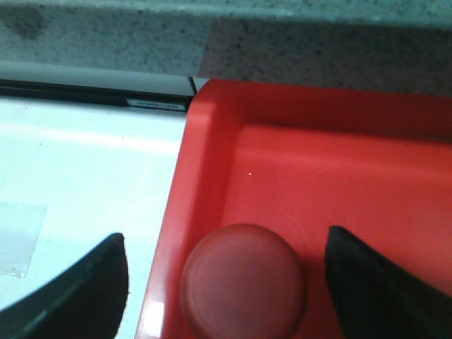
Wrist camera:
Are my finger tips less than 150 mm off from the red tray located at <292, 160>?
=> Yep
